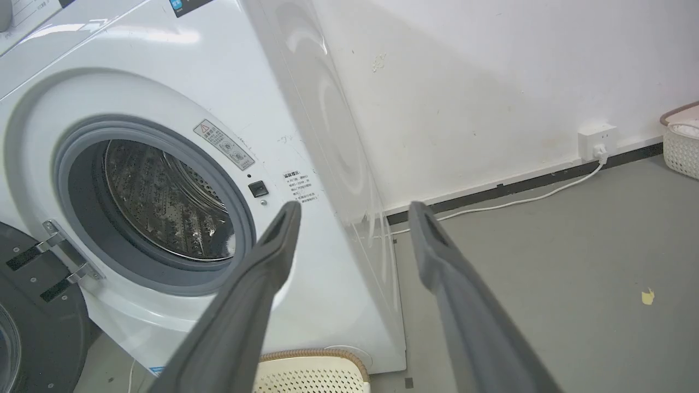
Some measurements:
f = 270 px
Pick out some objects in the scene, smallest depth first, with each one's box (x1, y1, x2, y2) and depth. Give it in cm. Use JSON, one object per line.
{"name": "white washing machine", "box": [0, 0, 406, 374], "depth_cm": 35.1}
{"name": "white plastic laundry basket", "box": [253, 349, 370, 393], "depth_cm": 50.9}
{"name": "white power socket", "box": [578, 124, 619, 162], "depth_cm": 76.7}
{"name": "white power cord", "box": [392, 144, 609, 235], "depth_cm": 78.1}

